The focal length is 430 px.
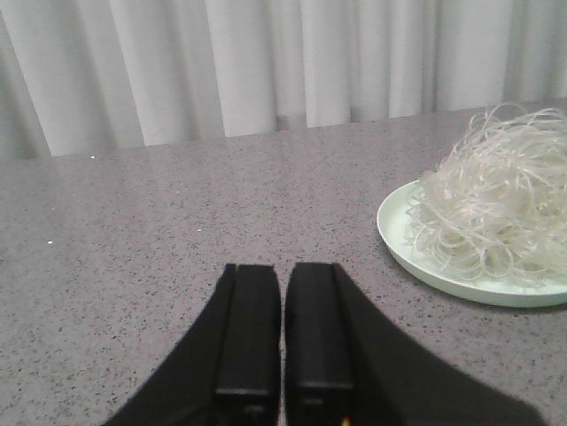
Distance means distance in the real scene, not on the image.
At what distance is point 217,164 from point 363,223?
259 millimetres

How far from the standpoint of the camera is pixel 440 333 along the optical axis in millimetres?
292

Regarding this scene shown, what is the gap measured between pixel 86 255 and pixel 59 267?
0.084ft

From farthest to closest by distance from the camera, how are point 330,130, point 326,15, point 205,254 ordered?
point 330,130
point 326,15
point 205,254

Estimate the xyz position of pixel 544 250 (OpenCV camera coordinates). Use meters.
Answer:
(0.184, 0.040, 0.310)

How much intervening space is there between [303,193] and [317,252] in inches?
4.84

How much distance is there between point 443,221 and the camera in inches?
12.54

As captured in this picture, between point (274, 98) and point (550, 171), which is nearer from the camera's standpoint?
point (550, 171)

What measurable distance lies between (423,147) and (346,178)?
0.135 meters

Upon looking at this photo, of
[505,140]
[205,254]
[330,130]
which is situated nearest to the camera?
[505,140]

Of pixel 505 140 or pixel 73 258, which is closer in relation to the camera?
pixel 505 140

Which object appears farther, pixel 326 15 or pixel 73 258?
pixel 326 15

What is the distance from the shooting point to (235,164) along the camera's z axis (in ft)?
1.974

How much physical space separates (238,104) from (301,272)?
609 mm

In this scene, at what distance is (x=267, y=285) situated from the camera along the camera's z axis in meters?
0.104

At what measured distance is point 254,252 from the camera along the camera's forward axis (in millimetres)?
402

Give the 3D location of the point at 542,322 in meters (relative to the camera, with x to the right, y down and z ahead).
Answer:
(0.171, 0.086, 0.291)

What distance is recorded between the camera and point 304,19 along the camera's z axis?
2.125 ft

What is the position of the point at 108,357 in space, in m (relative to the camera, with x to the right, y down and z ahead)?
(-0.122, 0.114, 0.304)

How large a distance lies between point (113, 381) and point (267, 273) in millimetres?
229

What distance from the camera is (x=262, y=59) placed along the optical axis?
26.54 inches

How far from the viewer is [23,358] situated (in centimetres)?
31.2

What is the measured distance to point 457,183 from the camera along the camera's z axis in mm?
333
